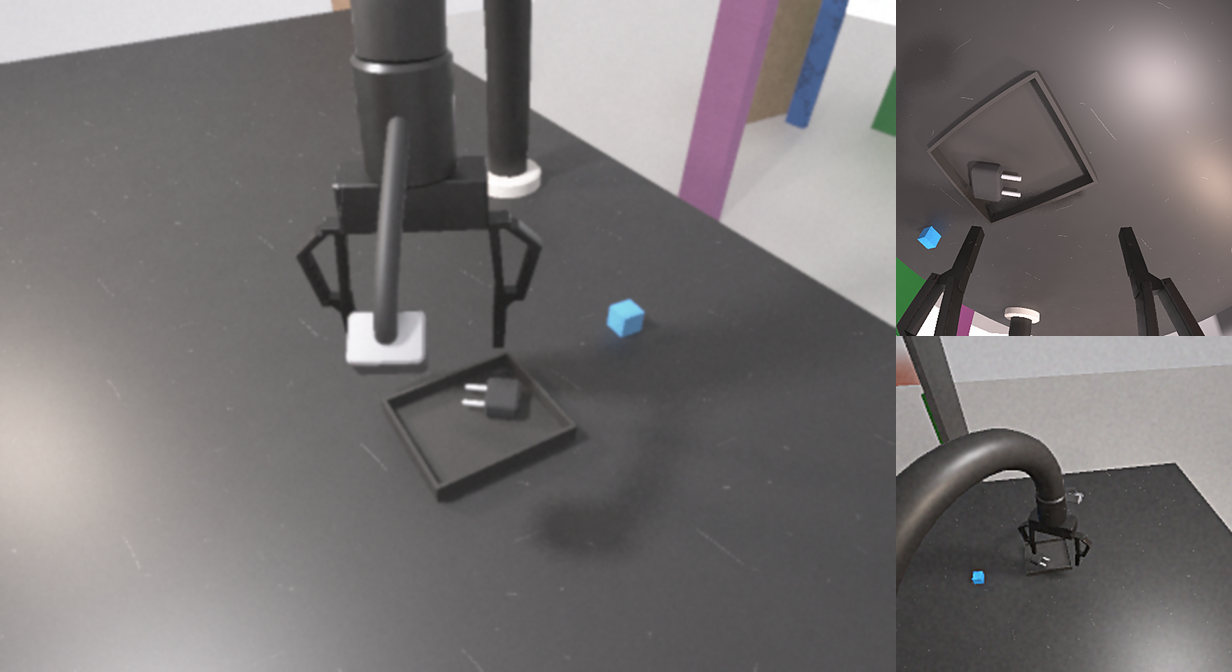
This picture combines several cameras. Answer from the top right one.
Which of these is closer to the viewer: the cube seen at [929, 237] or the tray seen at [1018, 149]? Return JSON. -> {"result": "tray"}
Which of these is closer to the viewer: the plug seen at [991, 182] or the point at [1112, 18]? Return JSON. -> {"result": "point at [1112, 18]"}
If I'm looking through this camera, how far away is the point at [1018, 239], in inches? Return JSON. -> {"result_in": 9.4}
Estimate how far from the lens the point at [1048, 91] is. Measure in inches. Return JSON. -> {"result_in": 5.3}
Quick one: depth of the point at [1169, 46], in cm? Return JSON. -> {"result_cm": 12.6}
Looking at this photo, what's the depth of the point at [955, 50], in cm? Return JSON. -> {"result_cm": 12.7}
